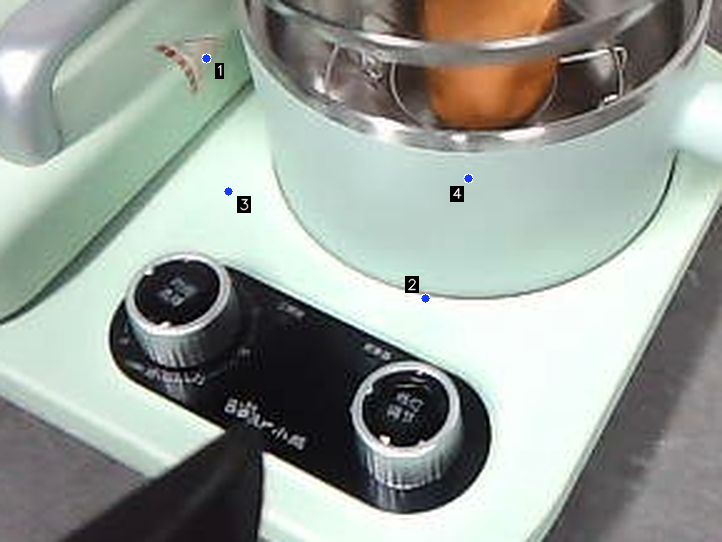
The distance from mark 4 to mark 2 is 69 mm.
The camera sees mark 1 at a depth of 424 mm.
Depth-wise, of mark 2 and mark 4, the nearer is mark 4.
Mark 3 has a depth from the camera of 423 mm.
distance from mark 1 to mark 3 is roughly 50 mm
